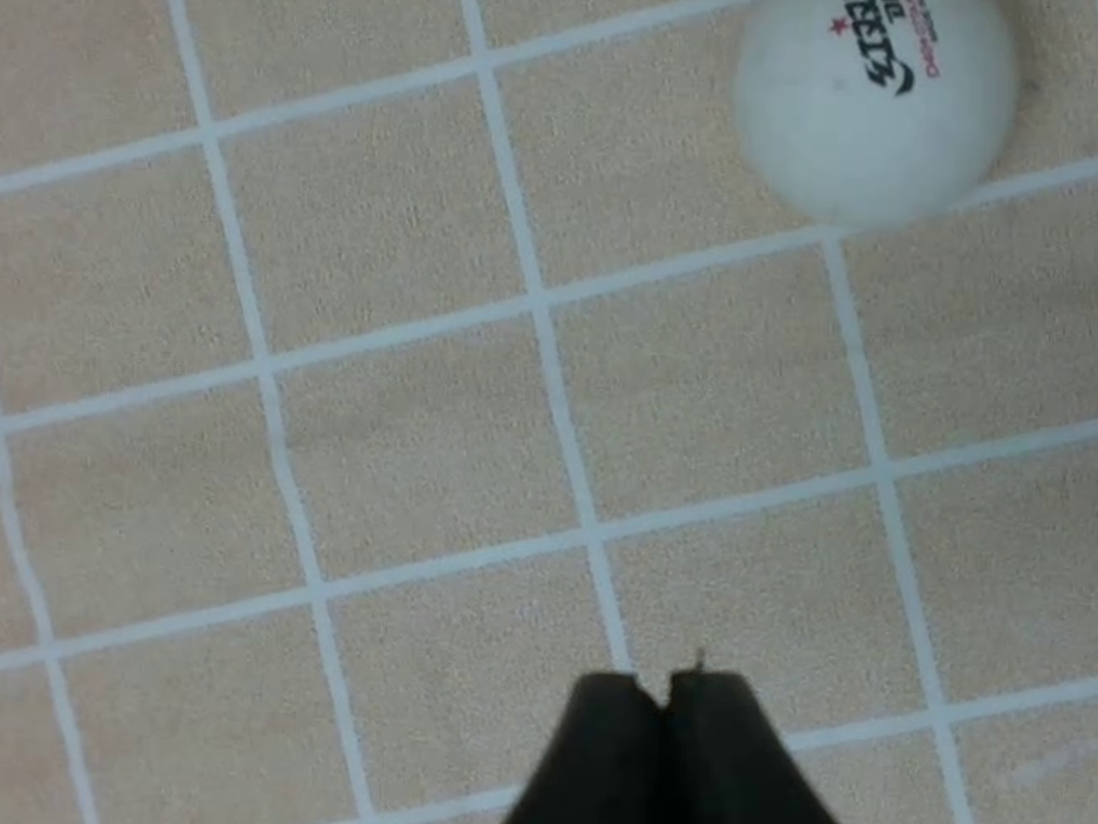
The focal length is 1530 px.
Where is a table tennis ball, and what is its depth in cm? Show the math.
Position in the image: (874, 72)
Opposite edges: (735, 84), (1018, 84)
Size in the image = 1018 - 735 = 283 px
True size ~ 3.8 cm
Distance = focal length * true size / size in the image = 1530 * 3.8 / 283 = 20.5 cm
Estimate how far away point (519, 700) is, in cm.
25.0
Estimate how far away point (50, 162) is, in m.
0.256
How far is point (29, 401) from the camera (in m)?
0.258
